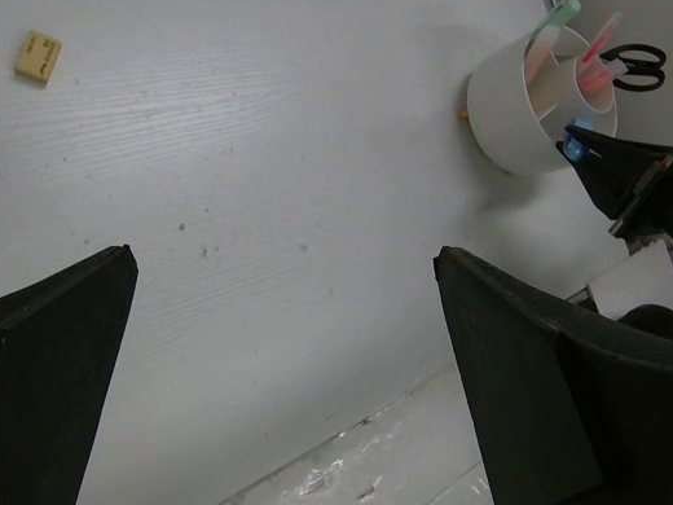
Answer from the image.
Is the gripper currently to the right of the mint-green marker at [564, 12], so that it must move left?
No.
Is the mint-green marker at [564, 12] beyond where the jaws end up after a 200 millimetres advance along their pointing direction?
Yes.
